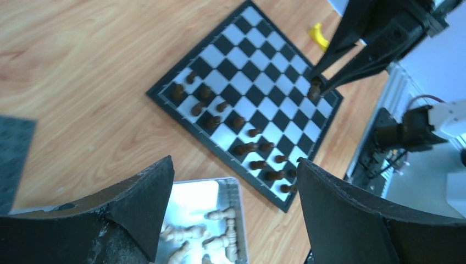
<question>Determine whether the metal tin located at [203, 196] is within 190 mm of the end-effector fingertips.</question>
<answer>No</answer>
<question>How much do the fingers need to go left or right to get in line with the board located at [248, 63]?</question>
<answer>The TCP must translate sideways to align with the board located at [248, 63], by 21 mm to the right.</answer>
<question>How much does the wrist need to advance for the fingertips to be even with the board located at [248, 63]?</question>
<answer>Looking down the gripper's axis, the fingertips are behind the board located at [248, 63] by 318 mm.</answer>
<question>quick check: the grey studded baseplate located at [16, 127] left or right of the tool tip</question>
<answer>Relative to my fingers, the grey studded baseplate located at [16, 127] is on my left.</answer>
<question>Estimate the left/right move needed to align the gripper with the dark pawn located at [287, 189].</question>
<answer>In the left-right direction, the dark pawn located at [287, 189] is displaced from the claw by 91 mm to the right.</answer>
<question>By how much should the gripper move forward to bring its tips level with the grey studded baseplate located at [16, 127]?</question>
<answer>The approach depth from the fingertips to the grey studded baseplate located at [16, 127] is about 113 mm.</answer>
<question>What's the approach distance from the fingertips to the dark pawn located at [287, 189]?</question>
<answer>The forward distance from the fingertips along the tool axis to the dark pawn located at [287, 189] is 112 mm.</answer>
